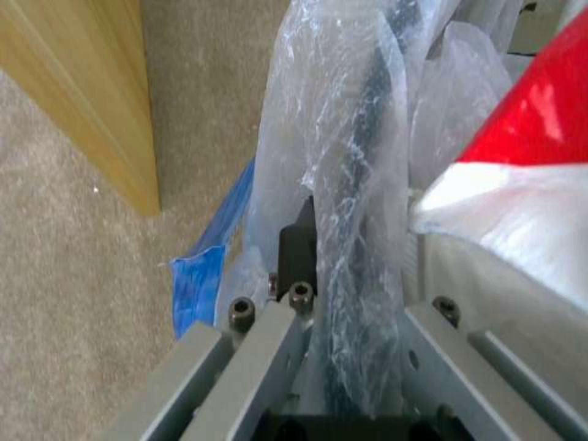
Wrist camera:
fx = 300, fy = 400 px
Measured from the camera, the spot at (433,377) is 8 cm away.
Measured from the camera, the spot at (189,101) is 44 cm away.
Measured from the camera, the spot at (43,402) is 34 cm away.
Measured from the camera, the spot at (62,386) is 35 cm away.
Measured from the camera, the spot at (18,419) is 34 cm away.
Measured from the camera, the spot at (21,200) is 39 cm away.
